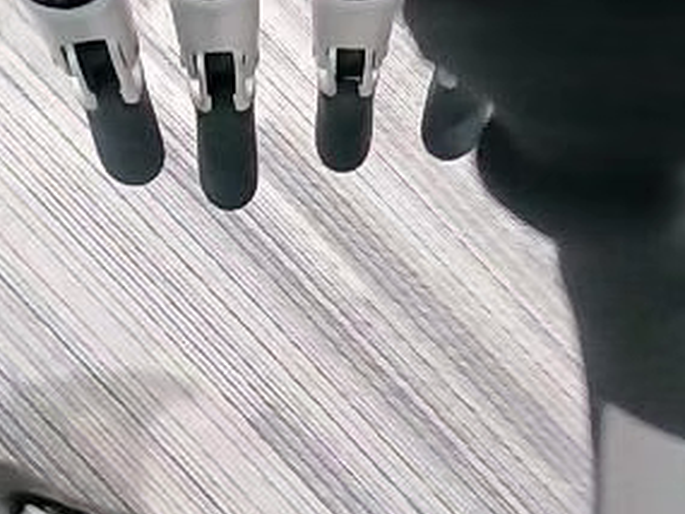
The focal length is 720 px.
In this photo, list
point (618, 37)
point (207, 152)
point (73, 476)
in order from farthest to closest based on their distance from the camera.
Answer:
1. point (73, 476)
2. point (207, 152)
3. point (618, 37)

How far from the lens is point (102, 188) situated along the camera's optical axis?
0.453 meters

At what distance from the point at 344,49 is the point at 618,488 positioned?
0.098 metres

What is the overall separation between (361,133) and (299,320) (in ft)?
1.005

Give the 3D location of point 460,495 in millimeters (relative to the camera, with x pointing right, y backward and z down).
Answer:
(74, -465, 153)

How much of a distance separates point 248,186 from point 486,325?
35.9 centimetres

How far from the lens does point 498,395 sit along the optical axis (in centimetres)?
49.1

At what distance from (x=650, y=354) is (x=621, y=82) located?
2.5 cm

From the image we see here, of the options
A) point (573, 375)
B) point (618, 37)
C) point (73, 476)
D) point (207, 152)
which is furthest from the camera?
point (573, 375)

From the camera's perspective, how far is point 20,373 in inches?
16.13

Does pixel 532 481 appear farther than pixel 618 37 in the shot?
Yes

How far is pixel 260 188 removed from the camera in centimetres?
48.2

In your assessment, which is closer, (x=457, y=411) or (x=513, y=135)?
(x=513, y=135)

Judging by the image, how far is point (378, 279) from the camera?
488 mm

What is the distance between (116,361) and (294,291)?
121 mm

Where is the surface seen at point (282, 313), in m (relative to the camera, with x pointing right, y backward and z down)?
(-0.039, -0.463, 0.036)

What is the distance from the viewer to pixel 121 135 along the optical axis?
0.521 feet

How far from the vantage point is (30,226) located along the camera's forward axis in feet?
1.423

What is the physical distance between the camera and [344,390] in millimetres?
461

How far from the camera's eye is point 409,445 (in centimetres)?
46.4

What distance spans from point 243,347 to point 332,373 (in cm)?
6.0

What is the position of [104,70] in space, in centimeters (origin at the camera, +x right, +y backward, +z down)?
(-4.7, -14.1, -3.7)

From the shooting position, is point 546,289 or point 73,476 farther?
point 546,289
